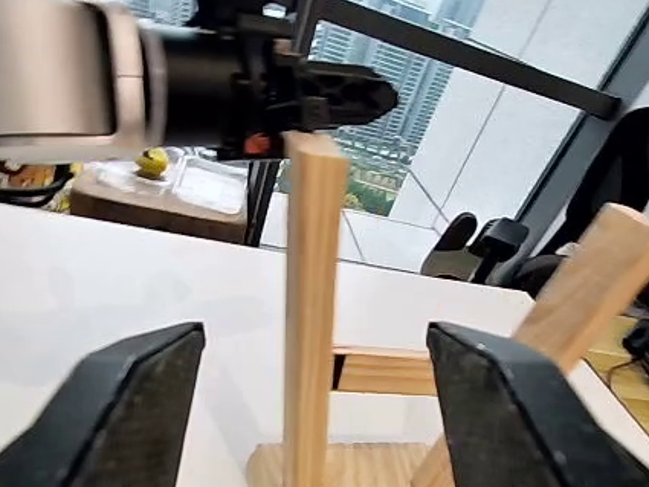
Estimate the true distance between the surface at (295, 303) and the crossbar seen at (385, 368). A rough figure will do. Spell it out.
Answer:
three inches
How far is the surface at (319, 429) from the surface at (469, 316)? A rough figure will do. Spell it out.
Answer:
fifteen inches
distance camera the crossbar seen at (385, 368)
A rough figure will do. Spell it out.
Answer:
nine inches
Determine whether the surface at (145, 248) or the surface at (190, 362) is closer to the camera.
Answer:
the surface at (190, 362)
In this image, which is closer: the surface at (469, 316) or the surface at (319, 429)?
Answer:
the surface at (319, 429)
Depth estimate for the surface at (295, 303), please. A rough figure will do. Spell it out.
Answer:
eight inches
